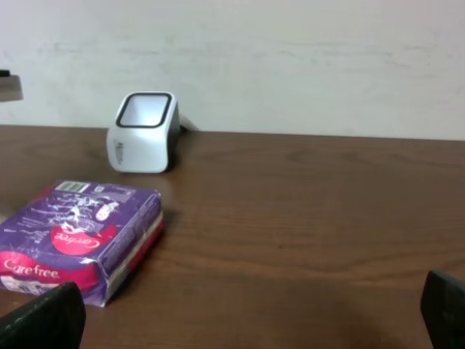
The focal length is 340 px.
The purple pack is positioned to the gripper's left.
The distance separating the barcode at (x=75, y=186) from the fingertips is 31.2 centimetres.
The approach depth from the fingertips to the purple pack is about 16.4 centimetres.
